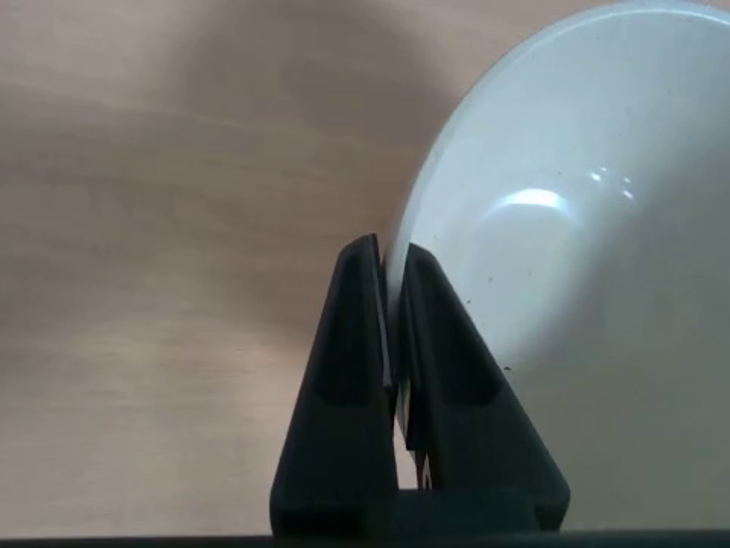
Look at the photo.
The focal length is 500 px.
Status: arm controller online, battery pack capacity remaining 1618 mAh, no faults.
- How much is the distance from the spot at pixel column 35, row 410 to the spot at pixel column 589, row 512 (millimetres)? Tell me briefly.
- My estimate is 173 mm.
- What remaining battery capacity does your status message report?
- 1618 mAh
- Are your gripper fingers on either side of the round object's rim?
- Yes, one finger is on each side of the rim.
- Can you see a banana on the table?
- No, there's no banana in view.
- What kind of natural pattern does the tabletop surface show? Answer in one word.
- Woodgrain
